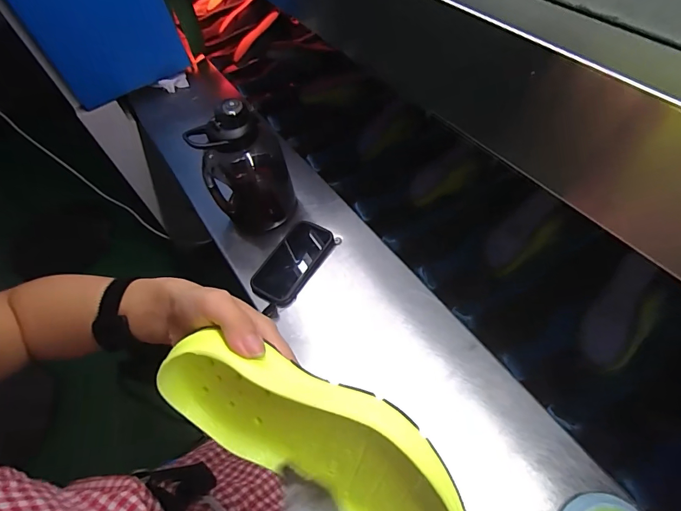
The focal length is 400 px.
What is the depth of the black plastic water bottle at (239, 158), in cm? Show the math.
Endpoints: (218, 103), (280, 225)
Actual span: about 23.2 cm
Apparent span = sqrt((280 - 218)^2 + (225 - 103)^2) = 137 px
Depth = focal length * actual span / apparent span = 400 * 23.2 / 137 = 67.7 cm
